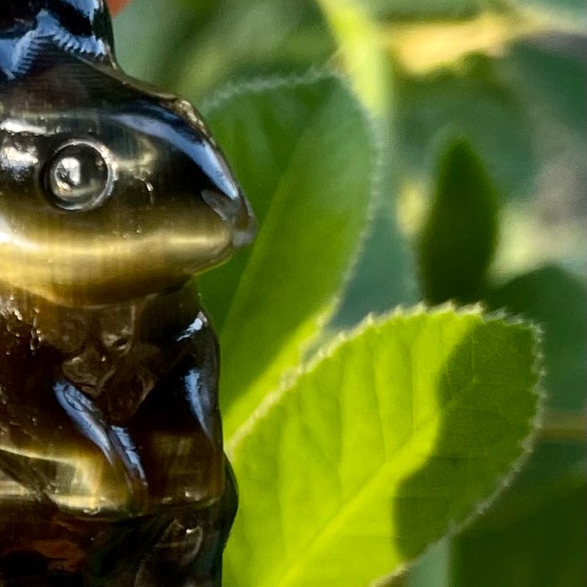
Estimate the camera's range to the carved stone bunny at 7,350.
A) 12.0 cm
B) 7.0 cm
A
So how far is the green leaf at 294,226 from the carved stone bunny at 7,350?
2.8 cm
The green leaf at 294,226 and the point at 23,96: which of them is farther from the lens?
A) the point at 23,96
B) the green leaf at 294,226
B
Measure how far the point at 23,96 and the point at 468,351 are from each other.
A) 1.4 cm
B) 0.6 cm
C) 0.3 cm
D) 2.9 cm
D
